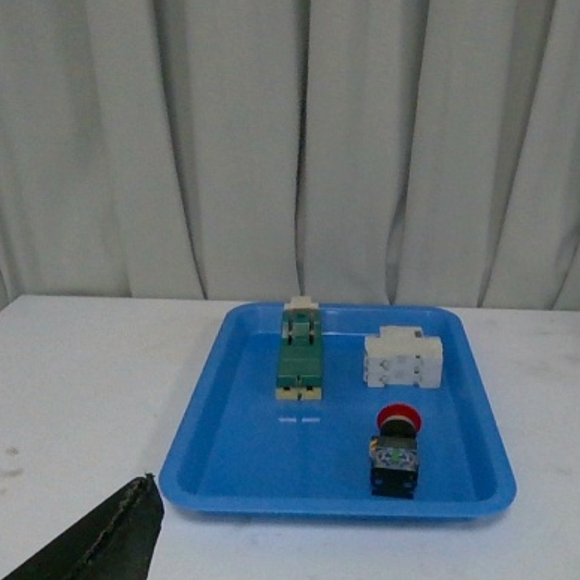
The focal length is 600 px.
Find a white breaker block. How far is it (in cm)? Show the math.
Position in the image: (404, 356)
Endpoints: (365, 355), (441, 357)
Span in the image = √((441 - 365)² + (357 - 355)²) = 76 px
True span ≈ 7.3 cm
Depth = focal length · true span / span in the image = 600 · 7.3 / 76 = 57.6 cm
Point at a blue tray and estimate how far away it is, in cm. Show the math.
Position in the image: (251, 453)
Endpoints: (189, 407), (490, 414)
Span in the image = √((490 - 189)² + (414 - 407)²) = 301 px
True span ≈ 25.5 cm
Depth = focal length · true span / span in the image = 600 · 25.5 / 301 = 50.8 cm
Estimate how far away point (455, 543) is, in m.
0.425
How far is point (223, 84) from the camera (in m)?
0.602
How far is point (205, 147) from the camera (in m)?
0.638
